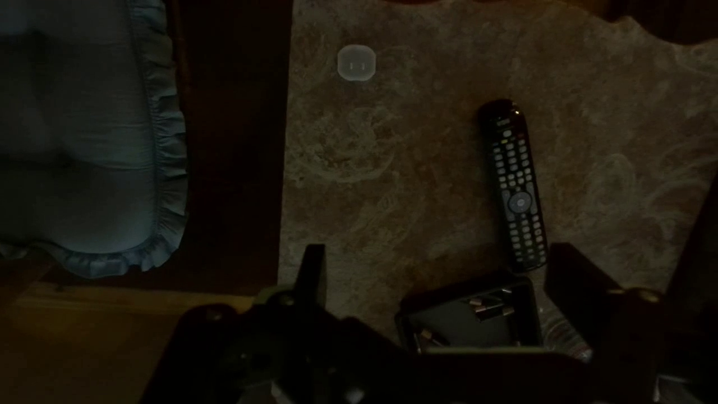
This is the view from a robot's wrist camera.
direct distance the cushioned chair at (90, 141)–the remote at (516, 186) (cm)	56.4
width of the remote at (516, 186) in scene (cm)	4.3
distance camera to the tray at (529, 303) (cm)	50.0
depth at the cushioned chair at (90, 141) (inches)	22.6
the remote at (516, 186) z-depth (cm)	45.0
